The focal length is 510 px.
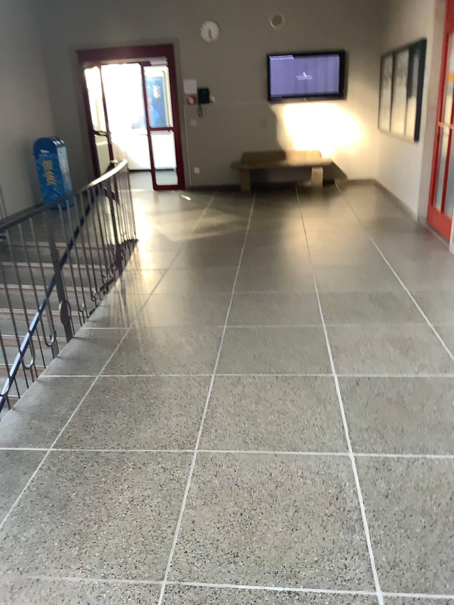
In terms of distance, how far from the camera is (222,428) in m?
2.45

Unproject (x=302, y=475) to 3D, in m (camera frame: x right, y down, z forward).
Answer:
(0.31, 0.73, 2.11)

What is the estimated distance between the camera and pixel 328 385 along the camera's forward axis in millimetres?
2750

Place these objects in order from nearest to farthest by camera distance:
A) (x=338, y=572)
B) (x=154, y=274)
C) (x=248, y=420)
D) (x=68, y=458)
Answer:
(x=338, y=572) < (x=68, y=458) < (x=248, y=420) < (x=154, y=274)

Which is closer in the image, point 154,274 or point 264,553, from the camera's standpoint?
point 264,553

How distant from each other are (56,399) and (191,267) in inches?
90.5

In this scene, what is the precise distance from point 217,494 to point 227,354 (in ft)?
3.95

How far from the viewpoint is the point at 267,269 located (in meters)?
4.64

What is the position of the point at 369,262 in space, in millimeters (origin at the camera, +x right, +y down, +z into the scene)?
(1302, -355, 4668)

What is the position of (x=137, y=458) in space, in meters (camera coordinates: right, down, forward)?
(-0.41, 0.71, 2.27)

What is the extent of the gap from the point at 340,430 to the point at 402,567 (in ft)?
2.50

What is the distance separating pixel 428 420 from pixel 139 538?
143 centimetres

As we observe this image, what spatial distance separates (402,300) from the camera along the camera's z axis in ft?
12.4

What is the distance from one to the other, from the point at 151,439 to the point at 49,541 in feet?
2.14

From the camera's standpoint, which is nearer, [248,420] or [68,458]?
[68,458]

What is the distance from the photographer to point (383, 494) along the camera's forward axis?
1.98 metres

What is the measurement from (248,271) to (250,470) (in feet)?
8.71

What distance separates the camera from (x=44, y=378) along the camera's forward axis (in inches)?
117

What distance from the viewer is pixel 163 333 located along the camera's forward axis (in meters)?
3.49

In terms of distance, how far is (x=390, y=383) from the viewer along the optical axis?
272cm

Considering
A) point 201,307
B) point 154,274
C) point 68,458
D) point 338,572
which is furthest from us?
point 154,274

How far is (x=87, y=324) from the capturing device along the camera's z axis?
366 cm

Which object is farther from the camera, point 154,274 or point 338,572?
point 154,274
